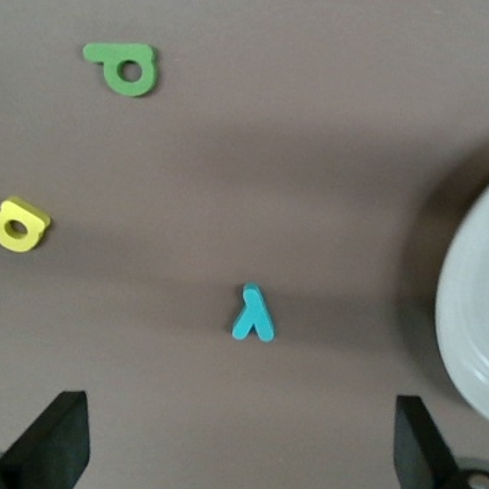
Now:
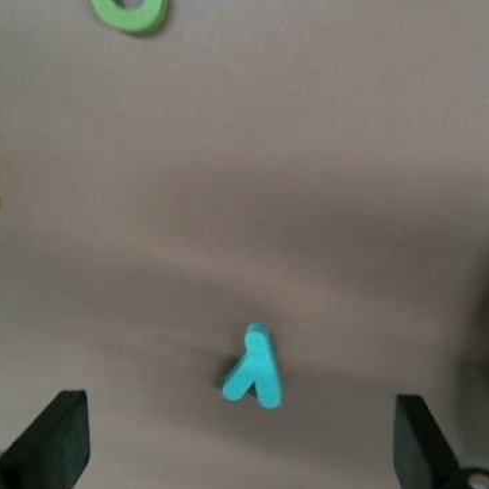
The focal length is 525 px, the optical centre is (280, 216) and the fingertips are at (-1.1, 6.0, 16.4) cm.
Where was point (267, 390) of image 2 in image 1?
[263, 328]
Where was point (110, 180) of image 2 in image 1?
[131, 198]
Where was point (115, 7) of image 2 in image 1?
[122, 81]
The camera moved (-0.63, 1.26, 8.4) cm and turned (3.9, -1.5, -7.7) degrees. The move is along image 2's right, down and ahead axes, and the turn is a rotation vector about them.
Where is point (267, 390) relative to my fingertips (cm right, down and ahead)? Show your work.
In image 1: (263, 328)
Lens distortion: small
Corrected for the turn = (263, 328) rotated by (-3.9, 1.5, 7.7) degrees = (259, 363)
Parallax in y = 363 - 390 = -27 px
Pixels from centre = 363 - 216 = 147 px
Depth = (focal length * move down - pixels from centre * move ahead) / parallax = (525 * 1.26 - 147 * 8.4) / (-27) = (661.5 - 1234.8) / (-27) = -573.3 / (-27) = 21.2 cm
Right of the camera = (x - centre x) * depth / focal length = (267 - 280) * 21.2 / 525 = -0.5 cm
Down from the camera = (y - centre y) * depth / focal length = (390 - 216) * 21.2 / 525 = 7.0 cm
From the fingertips = (right, down, depth) - fingertips = (-0.5, 7.0, 21.2) - (-1.1, 6.0, 16.4) = (0.6, 1.0, 4.8) cm
Is that point where the fingertips would close? no
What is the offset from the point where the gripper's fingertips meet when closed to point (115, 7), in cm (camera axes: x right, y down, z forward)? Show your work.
In image 1: (122, 81)
Lens distortion: small
Corrected for the turn = (122, 81) rotated by (-3.9, 1.5, 7.7) degrees = (156, 101)
Parallax in y = 101 - 7 = 94 px
Pixels from centre = 101 - 216 = -115 px
Depth = (focal length * move down - pixels from centre * move ahead) / parallax = (525 * 1.26 - (-115) * 8.4) / 94 = (661.5 - (-966)) / 94 = 1627.5 / 94 = 17.3 cm
Right of the camera = (x - centre x) * depth / focal length = (115 - 280) * 17.3 / 525 = -5.4 cm
Down from the camera = (y - centre y) * depth / focal length = (7 - 216) * 17.3 / 525 = -6.9 cm
From the fingertips = (right, down, depth) - fingertips = (-5.4, -6.9, 17.3) - (-1.1, 6.0, 16.4) = (-4.3, -12.9, 0.9) cm
Is that point where the fingertips would close? no
